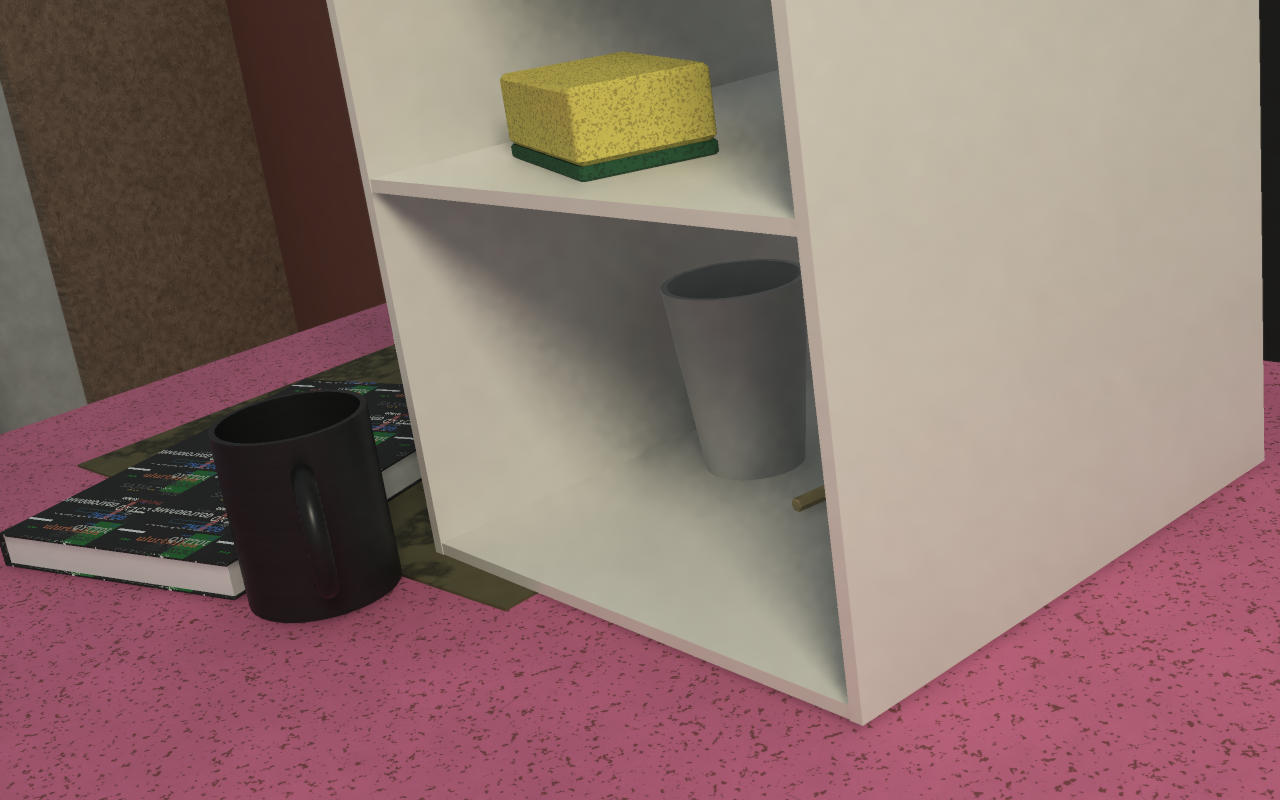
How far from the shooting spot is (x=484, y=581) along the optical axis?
2.292 ft

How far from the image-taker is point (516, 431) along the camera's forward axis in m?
0.751

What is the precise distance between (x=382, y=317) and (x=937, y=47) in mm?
740

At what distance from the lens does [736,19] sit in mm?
804

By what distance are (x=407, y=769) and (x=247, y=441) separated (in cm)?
21.6

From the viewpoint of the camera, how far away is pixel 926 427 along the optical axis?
0.538m

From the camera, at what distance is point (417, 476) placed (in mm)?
831

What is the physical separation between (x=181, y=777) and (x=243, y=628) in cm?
12.2

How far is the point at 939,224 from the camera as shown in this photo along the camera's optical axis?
525 mm

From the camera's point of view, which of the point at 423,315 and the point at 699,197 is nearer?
the point at 699,197

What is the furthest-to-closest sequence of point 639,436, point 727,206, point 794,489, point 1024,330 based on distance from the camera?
point 639,436 → point 794,489 → point 1024,330 → point 727,206

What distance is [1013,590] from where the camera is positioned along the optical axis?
0.588m

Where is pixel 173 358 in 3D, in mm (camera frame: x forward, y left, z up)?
(2676, 806, 72)

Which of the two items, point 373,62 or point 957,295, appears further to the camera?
point 373,62

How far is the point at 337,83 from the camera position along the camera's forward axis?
2483 millimetres

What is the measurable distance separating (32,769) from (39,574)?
0.687 feet

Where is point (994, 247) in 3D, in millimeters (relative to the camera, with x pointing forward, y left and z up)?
(547, -125, 54)

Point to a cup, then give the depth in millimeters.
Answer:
(743, 363), 726 millimeters
